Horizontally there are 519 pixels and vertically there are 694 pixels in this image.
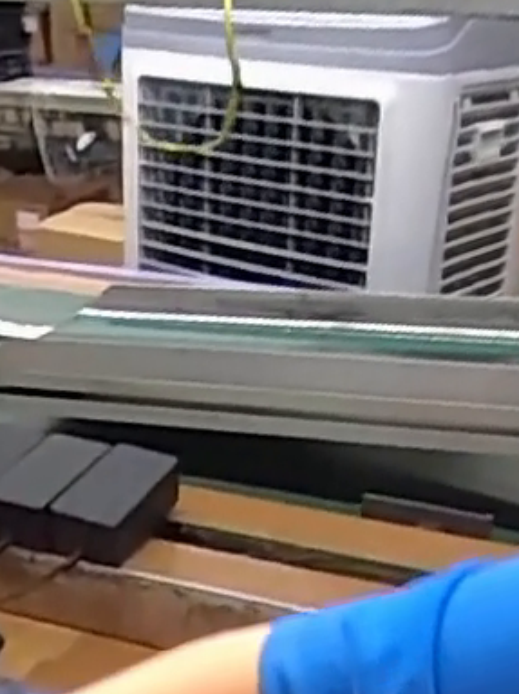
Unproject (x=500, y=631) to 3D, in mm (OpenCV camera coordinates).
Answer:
(72, 85, 335)

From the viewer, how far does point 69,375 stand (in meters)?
0.97

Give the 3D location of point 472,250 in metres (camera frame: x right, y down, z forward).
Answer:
(0.301, -0.134, 1.641)

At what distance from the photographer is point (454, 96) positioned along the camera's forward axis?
146.2cm

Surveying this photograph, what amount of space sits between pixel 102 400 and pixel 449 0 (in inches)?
17.05

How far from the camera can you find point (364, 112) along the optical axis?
149.2 cm

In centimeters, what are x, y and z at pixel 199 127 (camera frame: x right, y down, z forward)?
(-8.6, -31.1, 166.5)

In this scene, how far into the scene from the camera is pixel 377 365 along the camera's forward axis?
0.86m

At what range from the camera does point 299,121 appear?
1533mm

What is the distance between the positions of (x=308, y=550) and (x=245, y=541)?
4.6cm

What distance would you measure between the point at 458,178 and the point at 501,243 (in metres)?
0.17

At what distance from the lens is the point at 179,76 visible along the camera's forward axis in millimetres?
1656

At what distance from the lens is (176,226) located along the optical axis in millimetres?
1758

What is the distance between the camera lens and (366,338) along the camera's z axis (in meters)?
1.06

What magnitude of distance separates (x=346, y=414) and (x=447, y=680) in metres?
0.55

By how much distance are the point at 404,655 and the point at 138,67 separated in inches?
57.32

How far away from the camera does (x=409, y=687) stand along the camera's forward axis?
33.5 cm
